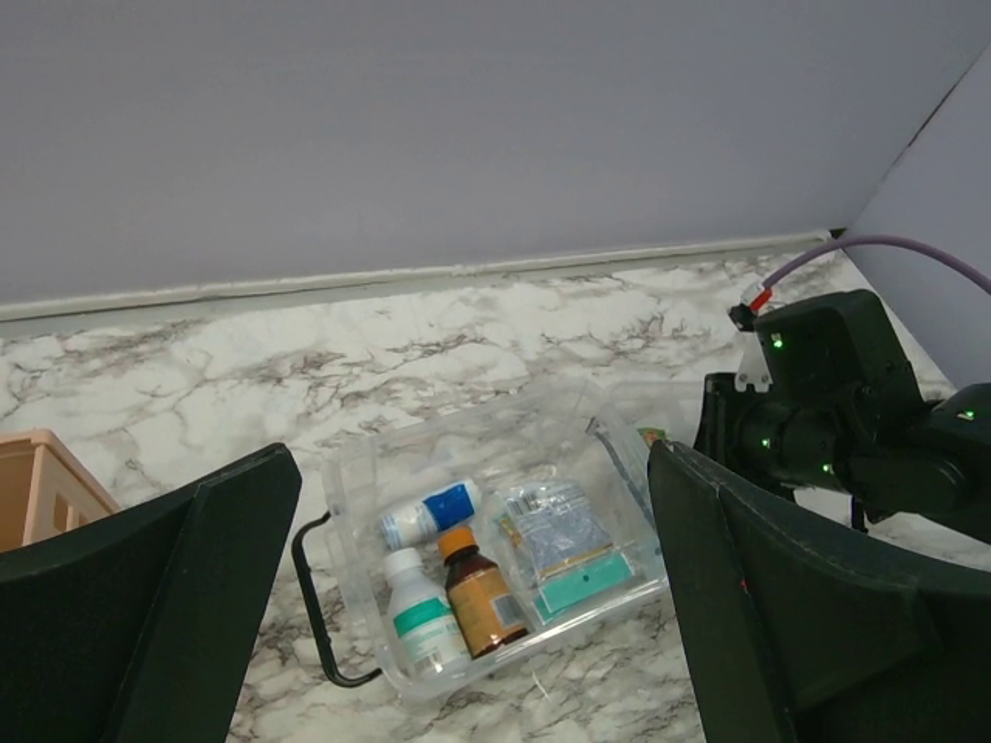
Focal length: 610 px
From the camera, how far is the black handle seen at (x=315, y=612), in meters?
0.414 meters.
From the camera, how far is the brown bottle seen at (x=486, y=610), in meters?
0.429 meters.
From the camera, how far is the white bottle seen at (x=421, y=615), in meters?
0.420 meters.
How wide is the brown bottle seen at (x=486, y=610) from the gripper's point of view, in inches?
1.6 inches.
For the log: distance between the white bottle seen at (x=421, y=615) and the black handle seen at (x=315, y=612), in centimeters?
7.3 centimeters.
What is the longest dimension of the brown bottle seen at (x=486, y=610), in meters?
0.092 meters.
